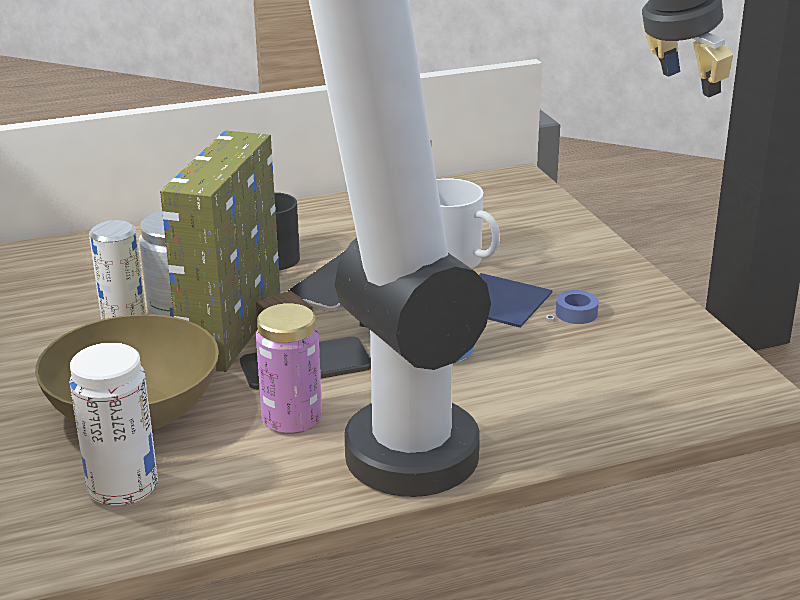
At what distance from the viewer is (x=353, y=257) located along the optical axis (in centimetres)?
117.9

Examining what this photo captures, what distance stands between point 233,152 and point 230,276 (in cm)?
14.3

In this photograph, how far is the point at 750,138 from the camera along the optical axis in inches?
97.53

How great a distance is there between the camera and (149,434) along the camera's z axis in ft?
3.923

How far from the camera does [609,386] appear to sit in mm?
1388

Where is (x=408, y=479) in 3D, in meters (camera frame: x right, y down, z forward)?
(0.008, 0.172, 1.203)

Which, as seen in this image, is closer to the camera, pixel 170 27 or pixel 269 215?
pixel 269 215

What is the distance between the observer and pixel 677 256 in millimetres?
3064

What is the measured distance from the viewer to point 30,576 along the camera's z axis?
1121 mm

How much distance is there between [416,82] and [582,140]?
275.7 centimetres

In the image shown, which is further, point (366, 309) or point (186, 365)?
point (186, 365)

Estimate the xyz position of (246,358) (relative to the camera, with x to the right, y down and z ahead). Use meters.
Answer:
(-0.175, 0.067, 1.430)

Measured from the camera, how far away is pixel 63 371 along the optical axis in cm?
135.5

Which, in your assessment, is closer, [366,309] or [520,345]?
[366,309]

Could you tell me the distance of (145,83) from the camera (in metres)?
4.216

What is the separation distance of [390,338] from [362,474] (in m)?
0.166

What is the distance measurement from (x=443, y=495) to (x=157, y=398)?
350 mm
